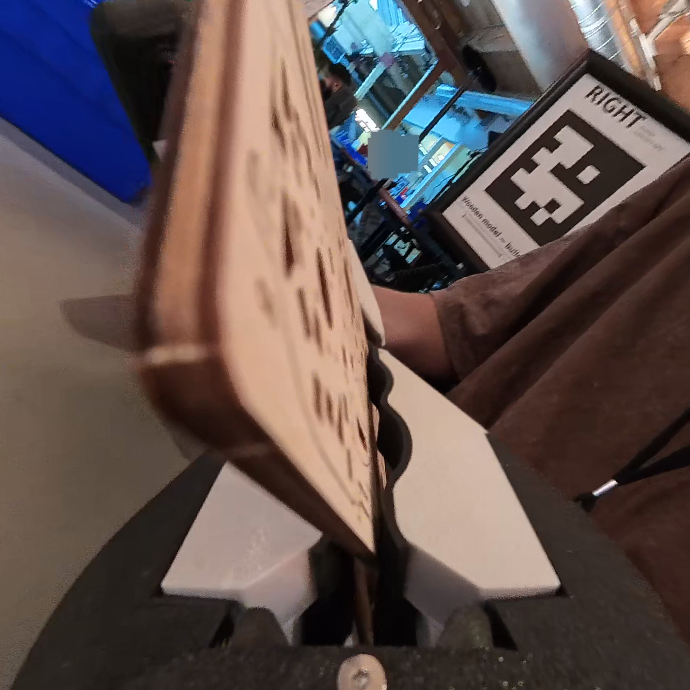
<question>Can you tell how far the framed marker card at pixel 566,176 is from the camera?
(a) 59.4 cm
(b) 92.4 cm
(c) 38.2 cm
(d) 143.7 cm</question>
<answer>a</answer>
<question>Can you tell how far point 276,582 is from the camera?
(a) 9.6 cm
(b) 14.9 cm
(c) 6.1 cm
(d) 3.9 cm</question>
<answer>c</answer>
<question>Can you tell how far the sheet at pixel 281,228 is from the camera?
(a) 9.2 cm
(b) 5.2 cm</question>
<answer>b</answer>
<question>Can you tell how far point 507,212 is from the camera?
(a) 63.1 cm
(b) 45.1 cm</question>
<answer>a</answer>
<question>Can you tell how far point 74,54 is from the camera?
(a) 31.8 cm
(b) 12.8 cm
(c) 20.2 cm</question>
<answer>a</answer>
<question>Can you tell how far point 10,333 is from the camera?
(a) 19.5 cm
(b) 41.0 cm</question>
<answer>a</answer>
